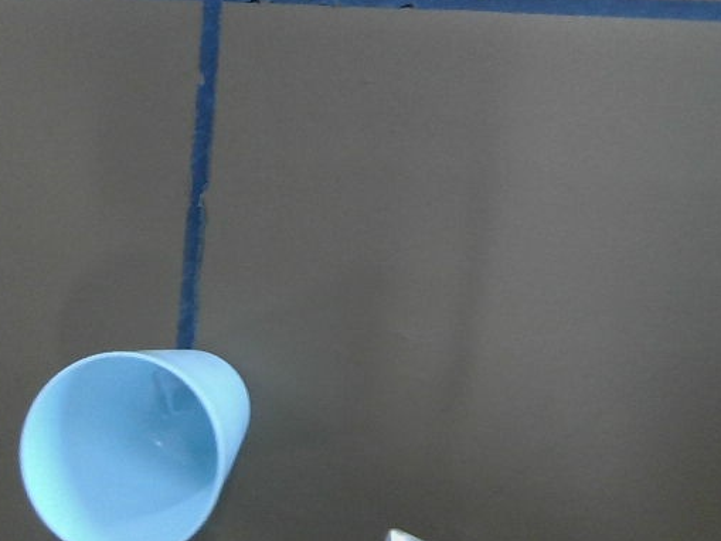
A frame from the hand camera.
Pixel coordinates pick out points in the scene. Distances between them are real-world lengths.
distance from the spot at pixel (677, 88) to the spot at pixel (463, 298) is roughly 0.140 m
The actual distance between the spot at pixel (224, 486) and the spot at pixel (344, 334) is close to 0.095 m.
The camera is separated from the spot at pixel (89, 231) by 0.328 m.
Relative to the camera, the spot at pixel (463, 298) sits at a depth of 0.313 m.
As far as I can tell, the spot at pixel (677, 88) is 0.303 m from the camera.
